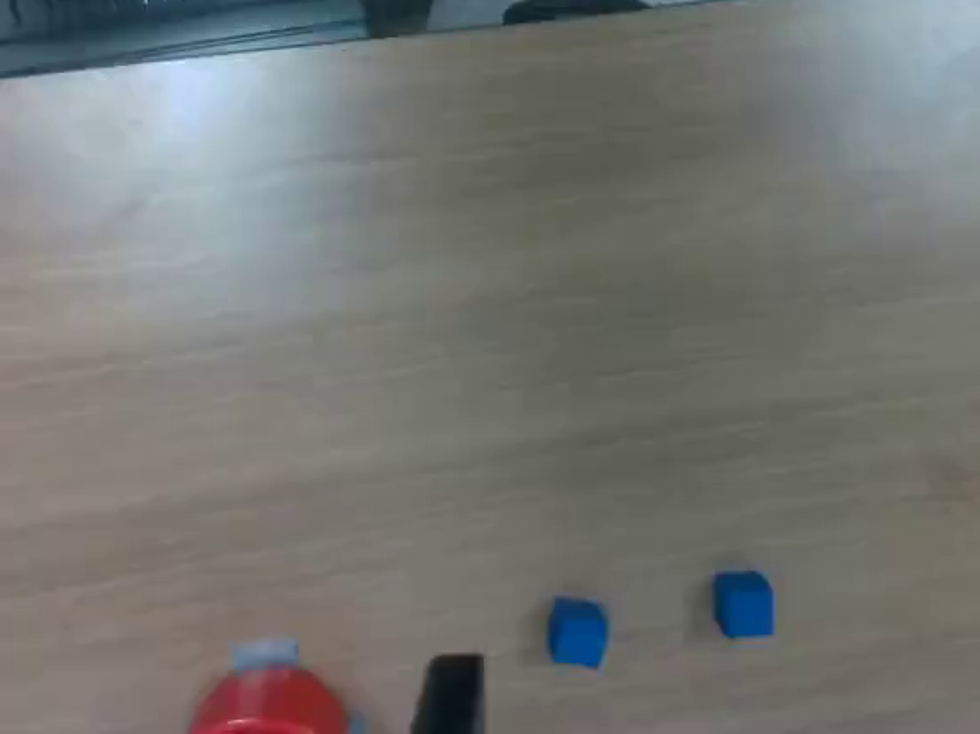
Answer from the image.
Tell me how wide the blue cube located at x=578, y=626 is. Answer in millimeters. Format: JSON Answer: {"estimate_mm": 31}
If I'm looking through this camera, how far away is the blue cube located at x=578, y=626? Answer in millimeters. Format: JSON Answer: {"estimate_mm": 557}
